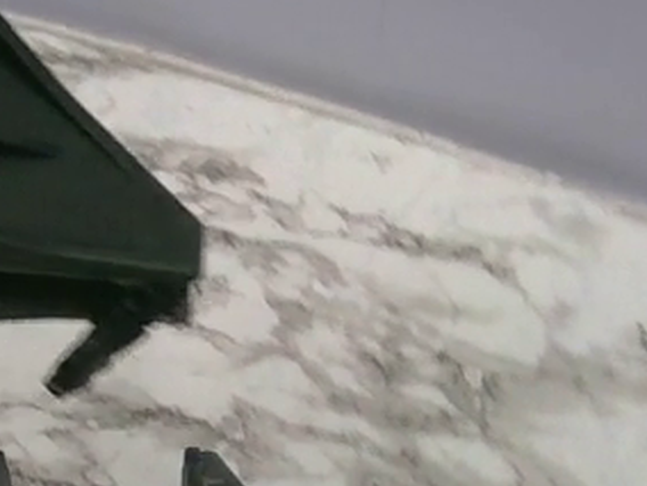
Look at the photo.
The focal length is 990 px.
the surface at (547, 35) depth estimate ... 54.2 cm
the surface at (37, 112) range from camera ... 19.2 cm
deeper object, the surface at (58, 172) vs the surface at (283, 455) ... the surface at (283, 455)
more distant: the surface at (283, 183) or the surface at (144, 366) ... the surface at (283, 183)
depth of the surface at (144, 475) ... 41.5 cm
